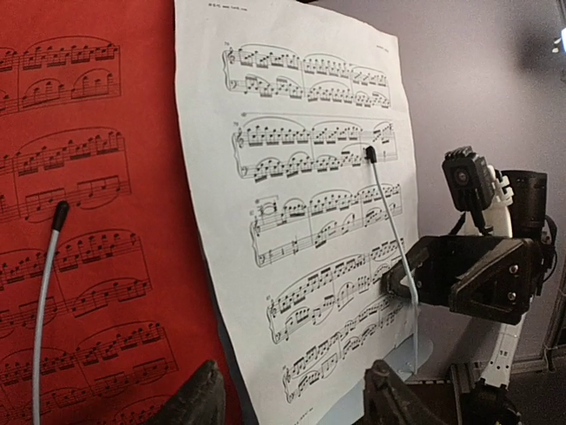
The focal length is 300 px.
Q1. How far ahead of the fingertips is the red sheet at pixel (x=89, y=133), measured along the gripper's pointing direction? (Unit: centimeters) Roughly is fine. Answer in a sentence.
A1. The forward distance from the fingertips along the gripper's pointing direction to the red sheet at pixel (x=89, y=133) is 5 centimeters.

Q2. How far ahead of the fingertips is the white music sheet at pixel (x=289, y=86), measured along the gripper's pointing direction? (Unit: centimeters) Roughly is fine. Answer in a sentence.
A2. The forward distance from the fingertips along the gripper's pointing direction to the white music sheet at pixel (x=289, y=86) is 13 centimeters.

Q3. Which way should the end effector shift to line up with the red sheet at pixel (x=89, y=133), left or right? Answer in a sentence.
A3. Relative to the gripper, the red sheet at pixel (x=89, y=133) is on the left.

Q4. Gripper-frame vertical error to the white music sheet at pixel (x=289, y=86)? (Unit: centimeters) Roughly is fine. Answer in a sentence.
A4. In the gripper frame, the vertical correction needed to align with the white music sheet at pixel (x=289, y=86) is 9 centimeters up.

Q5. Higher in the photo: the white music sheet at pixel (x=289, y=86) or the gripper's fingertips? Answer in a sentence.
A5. The white music sheet at pixel (x=289, y=86) is higher in the photo.

